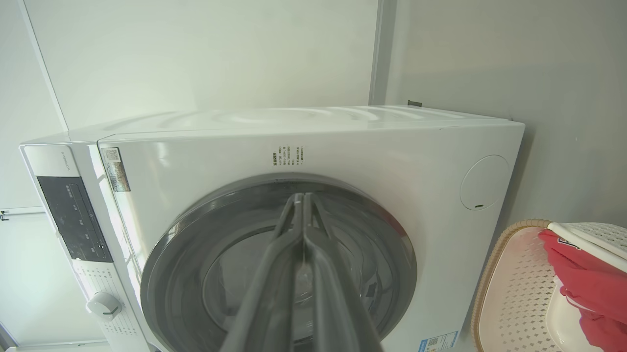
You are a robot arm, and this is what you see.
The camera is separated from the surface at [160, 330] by 417 millimeters.
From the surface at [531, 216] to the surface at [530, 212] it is 8 millimeters.
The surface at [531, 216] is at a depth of 465 millimeters.
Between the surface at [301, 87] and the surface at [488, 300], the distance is 867 millimeters.
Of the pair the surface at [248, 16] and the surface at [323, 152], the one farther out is the surface at [248, 16].
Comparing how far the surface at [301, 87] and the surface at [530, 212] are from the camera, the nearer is the surface at [530, 212].
